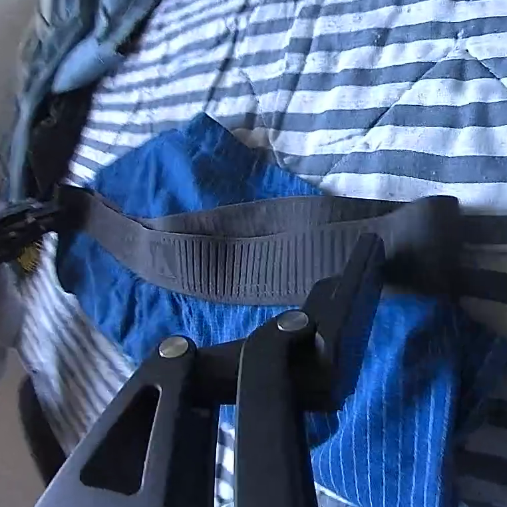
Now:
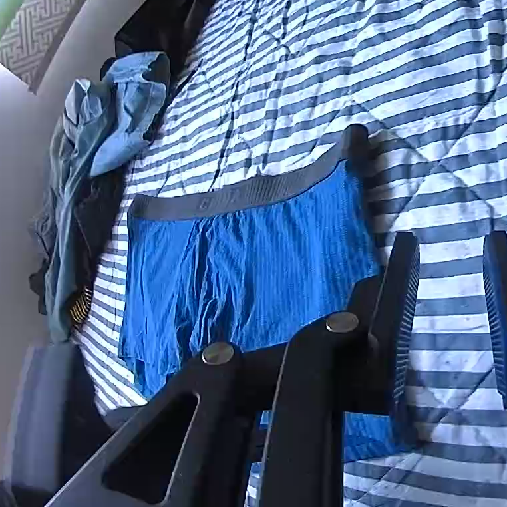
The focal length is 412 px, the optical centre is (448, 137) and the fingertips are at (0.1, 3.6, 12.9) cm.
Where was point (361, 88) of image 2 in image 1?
[484, 32]
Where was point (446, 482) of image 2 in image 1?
out of view
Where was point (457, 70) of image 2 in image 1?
out of view
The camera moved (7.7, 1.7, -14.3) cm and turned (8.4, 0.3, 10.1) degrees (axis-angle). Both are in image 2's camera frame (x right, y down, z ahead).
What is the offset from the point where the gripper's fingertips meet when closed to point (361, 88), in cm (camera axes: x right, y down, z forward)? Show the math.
In image 1: (484, 32)
Lens distortion: small
With the camera's turn undone = (484, 32) rotated by (-8.4, -0.3, -10.1) degrees = (468, 90)
Disparity in x = 468 - 361 = 107 px
Pixels from centre = 468 - 448 = 20 px
Depth = (focal length · move right - pixels from centre · move ahead) / disparity = (412 · 7.7 - 20 · (-14.3)) / 107 = (3172.4 - (-286)) / 107 = 3458.4 / 107 = 32.3 cm
Right of the camera ≈ -7.0 cm
Down from the camera ≈ -3.9 cm
Offset = (right, down, depth) - fingertips = (-7.0, -3.9, 32.3) - (0.1, 3.6, 12.9) = (-7.1, -7.5, 19.4) cm
Between the fingers? no
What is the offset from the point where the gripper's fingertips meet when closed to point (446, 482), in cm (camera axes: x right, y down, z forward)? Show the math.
In image 1: out of view, so can't triangulate
Estimated depth ≈ 16.2 cm
Right of the camera ≈ -0.1 cm
Down from the camera ≈ 18.4 cm
Offset = (right, down, depth) - fingertips = (-0.1, 18.4, 16.2) - (0.1, 3.6, 12.9) = (-0.2, 14.8, 3.3) cm
Between the fingers? no
